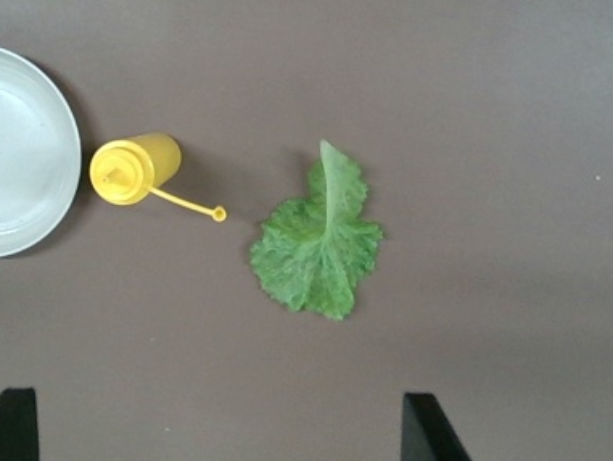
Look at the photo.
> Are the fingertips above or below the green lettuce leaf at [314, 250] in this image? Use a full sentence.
The fingertips appear below the green lettuce leaf at [314, 250] in the image.
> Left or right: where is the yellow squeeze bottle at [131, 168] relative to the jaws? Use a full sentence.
From the hand's current position, the yellow squeeze bottle at [131, 168] is to the left.
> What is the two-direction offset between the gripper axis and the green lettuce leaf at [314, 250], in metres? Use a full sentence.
The alignment correction needed for the green lettuce leaf at [314, 250] in the gripper's own frame is 0.060 metres right and 0.054 metres down.
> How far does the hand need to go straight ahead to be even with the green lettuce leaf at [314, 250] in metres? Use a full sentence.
Counting only the direction the gripper points, the green lettuce leaf at [314, 250] is ahead of the jaw tips by 0.412 metres.
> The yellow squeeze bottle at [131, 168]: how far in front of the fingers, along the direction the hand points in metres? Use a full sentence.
Measured along the approach axis, the fingertips are short of the yellow squeeze bottle at [131, 168] by 0.286 metres.
